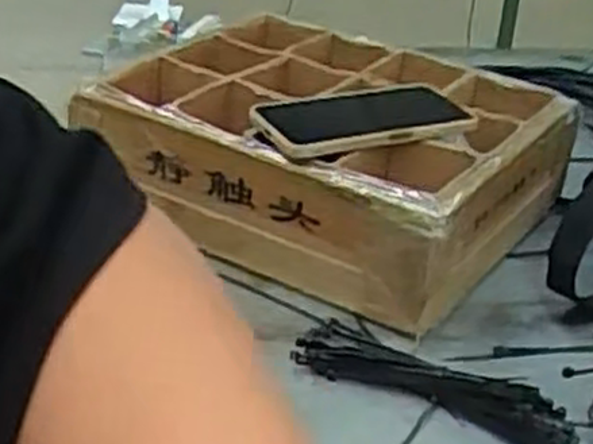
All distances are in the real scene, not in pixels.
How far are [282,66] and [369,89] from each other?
8.5cm

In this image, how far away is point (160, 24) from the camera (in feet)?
9.541

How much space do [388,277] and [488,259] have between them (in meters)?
0.119

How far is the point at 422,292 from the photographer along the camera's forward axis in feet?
2.100

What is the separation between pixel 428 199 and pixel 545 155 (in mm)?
189

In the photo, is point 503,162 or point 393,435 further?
point 503,162

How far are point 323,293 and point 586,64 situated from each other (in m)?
0.634

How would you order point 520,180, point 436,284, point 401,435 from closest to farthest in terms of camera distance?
point 401,435, point 436,284, point 520,180

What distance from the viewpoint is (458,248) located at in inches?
27.40

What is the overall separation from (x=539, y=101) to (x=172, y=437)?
2.191 feet

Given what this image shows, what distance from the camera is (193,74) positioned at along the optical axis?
823 millimetres

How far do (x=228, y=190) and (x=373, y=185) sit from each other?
0.118 metres

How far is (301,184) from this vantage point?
0.695 m

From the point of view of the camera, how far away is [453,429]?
0.609m

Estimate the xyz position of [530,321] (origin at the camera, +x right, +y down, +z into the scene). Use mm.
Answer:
(174, 75, 720)

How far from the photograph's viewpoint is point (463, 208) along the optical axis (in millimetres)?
673

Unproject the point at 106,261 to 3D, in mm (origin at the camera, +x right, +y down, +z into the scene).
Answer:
(-48, 10, 246)

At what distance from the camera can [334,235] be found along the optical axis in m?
0.698

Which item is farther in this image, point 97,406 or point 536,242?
point 536,242

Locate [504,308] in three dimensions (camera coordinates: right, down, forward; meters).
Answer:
(0.158, 0.066, 0.734)

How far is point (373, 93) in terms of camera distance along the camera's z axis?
32.26 inches

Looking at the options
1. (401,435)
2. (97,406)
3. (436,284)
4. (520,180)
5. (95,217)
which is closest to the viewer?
(97,406)

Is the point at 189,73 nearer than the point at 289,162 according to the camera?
No
